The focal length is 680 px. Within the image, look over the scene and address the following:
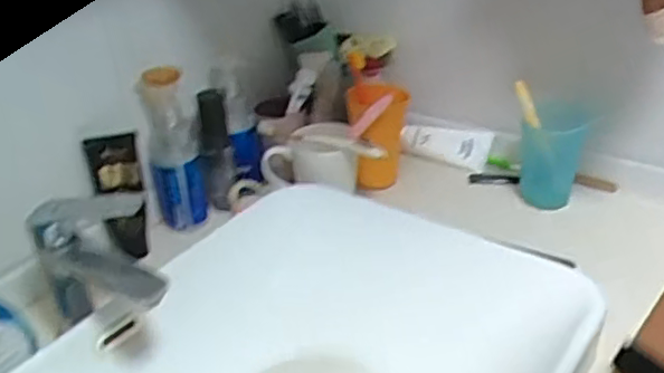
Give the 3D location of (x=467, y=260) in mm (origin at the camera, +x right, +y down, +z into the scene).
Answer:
(144, 79, 726)

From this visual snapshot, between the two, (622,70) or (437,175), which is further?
(437,175)

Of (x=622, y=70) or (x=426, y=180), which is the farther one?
(x=426, y=180)

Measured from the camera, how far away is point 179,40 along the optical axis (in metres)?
0.791

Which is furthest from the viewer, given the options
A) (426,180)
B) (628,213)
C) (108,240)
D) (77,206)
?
(426,180)

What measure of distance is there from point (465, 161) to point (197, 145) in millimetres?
378

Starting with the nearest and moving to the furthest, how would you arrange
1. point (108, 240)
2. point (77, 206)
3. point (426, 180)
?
point (77, 206) → point (108, 240) → point (426, 180)

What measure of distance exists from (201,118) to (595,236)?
0.508 metres

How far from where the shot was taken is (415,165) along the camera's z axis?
96.5 cm

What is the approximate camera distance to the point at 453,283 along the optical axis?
2.371 ft

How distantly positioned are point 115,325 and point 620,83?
61.6 cm

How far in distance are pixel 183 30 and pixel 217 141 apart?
13.5 cm

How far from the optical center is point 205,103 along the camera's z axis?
83.0cm

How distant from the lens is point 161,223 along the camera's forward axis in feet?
2.777

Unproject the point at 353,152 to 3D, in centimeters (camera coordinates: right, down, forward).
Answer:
(2.7, -4.2, 84.5)

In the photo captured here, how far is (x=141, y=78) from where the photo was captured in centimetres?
76.7

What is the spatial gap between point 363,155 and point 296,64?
199 mm

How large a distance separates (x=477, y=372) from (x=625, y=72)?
38.8cm

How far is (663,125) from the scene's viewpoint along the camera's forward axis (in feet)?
2.768

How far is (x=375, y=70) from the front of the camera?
3.033 feet

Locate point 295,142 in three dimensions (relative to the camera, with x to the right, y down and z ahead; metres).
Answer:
(-0.046, -0.056, 0.863)

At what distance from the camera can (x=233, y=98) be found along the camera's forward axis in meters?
0.861
